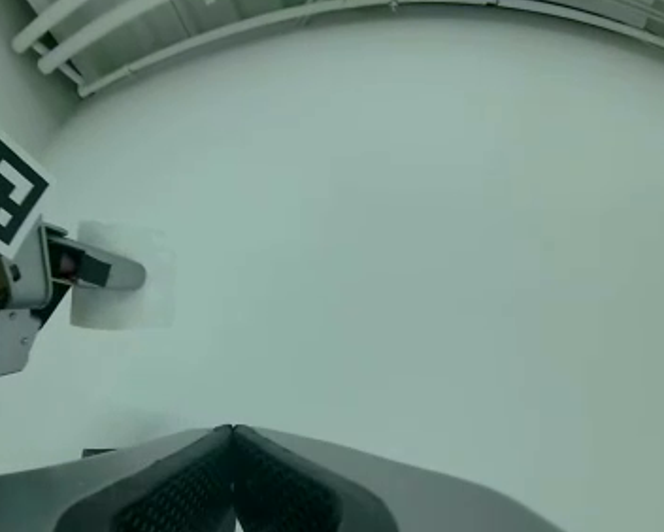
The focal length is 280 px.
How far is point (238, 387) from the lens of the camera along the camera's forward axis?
1.075 feet

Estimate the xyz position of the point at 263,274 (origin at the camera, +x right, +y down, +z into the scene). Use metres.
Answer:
(-0.101, 0.012, 0.418)

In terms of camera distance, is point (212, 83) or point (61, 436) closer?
point (61, 436)

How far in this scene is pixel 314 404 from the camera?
12.44 inches

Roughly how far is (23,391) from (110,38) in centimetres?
158.9

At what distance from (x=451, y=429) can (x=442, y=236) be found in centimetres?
25.7

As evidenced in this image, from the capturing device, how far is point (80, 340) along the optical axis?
0.366m

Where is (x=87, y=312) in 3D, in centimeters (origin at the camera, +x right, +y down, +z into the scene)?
(-20.7, 3.8, 18.4)

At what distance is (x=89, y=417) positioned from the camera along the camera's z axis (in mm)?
293

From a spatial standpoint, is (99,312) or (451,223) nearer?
(99,312)

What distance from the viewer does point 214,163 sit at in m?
0.587

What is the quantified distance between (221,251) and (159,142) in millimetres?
493

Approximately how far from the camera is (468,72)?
0.699 metres

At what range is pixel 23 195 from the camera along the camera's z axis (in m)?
0.103

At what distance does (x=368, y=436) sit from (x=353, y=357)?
3.69 inches

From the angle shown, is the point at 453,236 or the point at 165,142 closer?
the point at 453,236

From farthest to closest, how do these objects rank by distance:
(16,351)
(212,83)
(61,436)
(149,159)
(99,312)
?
1. (212,83)
2. (149,159)
3. (61,436)
4. (99,312)
5. (16,351)

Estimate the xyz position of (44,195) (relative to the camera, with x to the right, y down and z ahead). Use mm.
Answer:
(-169, -50, 115)

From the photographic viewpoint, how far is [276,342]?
360mm

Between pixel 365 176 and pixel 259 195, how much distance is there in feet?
0.628

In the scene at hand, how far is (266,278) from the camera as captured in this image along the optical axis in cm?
41.4

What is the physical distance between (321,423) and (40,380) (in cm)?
52.0

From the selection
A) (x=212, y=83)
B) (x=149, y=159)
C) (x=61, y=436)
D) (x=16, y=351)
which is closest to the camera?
(x=16, y=351)
